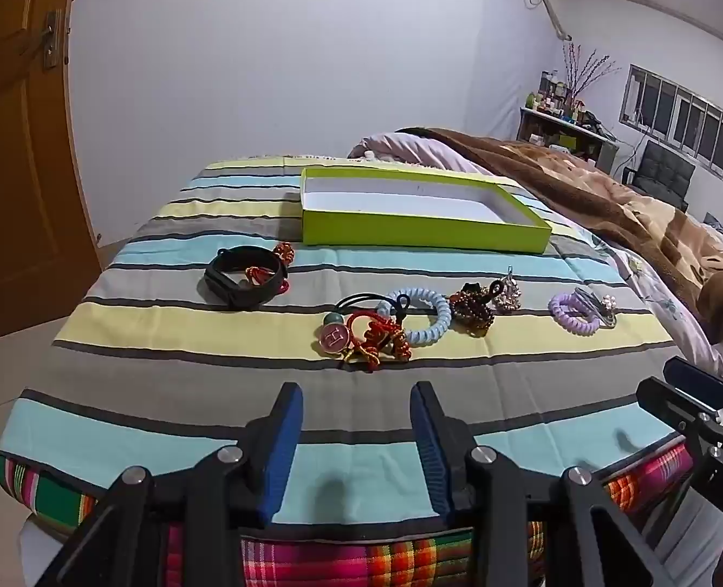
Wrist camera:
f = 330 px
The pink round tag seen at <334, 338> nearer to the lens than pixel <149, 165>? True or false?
true
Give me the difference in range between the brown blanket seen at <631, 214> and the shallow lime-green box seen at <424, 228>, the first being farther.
13.9 inches
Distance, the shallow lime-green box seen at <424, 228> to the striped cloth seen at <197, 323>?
8.5 inches
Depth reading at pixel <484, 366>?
8.0 inches
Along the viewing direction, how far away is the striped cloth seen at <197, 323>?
8.2 inches
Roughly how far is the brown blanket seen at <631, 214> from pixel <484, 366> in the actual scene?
33.0 inches
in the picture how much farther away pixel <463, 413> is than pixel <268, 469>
3.9 inches
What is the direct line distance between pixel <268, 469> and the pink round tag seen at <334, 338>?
5.1 inches
